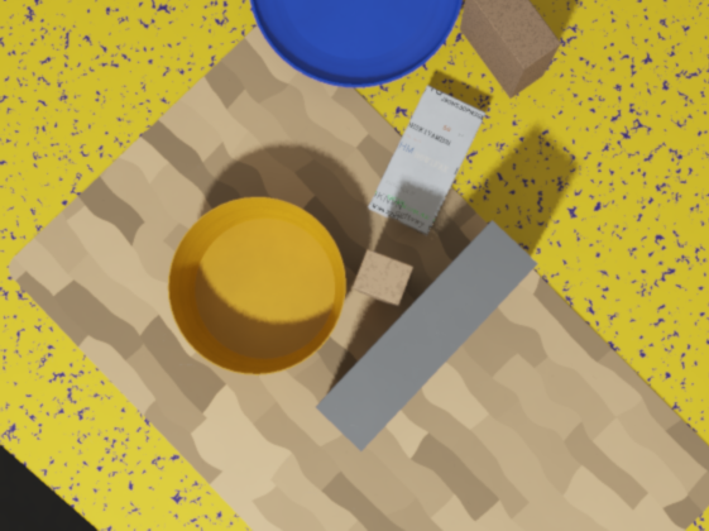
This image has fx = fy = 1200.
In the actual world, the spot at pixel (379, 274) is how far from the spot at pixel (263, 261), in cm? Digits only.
15
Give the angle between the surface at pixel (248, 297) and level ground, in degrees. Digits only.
0
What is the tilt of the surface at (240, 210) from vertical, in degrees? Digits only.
11
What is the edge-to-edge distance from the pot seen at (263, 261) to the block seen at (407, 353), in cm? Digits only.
3
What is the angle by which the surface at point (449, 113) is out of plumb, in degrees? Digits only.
90
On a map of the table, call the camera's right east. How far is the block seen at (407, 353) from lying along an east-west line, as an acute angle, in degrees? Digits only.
46
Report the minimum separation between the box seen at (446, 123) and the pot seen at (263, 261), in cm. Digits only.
5
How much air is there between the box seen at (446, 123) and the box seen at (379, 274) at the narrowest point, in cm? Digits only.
4
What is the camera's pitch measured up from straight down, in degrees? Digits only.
4
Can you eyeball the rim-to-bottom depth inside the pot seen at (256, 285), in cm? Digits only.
6
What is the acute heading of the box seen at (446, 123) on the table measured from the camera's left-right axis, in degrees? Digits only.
64
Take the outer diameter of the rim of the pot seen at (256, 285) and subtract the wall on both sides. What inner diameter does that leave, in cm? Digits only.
15
